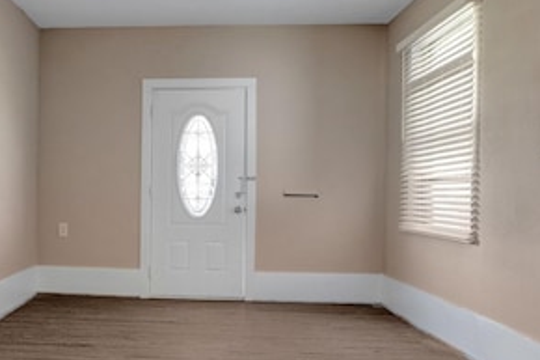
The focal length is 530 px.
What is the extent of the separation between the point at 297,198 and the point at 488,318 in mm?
2064

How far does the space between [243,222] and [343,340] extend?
1.60m

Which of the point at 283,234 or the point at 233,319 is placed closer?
the point at 233,319

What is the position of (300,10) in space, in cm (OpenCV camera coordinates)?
(22, -143, 468)

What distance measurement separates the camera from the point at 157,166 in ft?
16.3

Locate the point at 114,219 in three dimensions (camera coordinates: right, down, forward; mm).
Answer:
(-1493, 379, 4880)

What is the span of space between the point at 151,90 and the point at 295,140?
1429mm

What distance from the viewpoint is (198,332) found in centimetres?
379

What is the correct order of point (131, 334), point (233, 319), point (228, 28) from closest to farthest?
1. point (131, 334)
2. point (233, 319)
3. point (228, 28)

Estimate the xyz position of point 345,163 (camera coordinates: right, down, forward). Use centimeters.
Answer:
(64, -15, 521)

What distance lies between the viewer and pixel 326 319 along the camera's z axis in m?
4.45

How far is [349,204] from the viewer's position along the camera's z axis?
5.21 meters

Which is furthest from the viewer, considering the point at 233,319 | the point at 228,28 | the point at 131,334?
the point at 228,28

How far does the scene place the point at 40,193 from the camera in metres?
4.79

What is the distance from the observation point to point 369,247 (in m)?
5.23

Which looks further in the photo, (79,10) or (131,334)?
(79,10)

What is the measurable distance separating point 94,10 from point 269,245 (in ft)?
8.71

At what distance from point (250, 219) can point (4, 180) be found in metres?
2.27

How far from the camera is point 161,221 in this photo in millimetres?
4967

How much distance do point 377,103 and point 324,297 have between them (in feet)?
6.07

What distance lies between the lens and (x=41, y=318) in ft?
12.7

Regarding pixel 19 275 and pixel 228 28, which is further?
pixel 228 28

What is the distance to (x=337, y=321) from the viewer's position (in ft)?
14.5
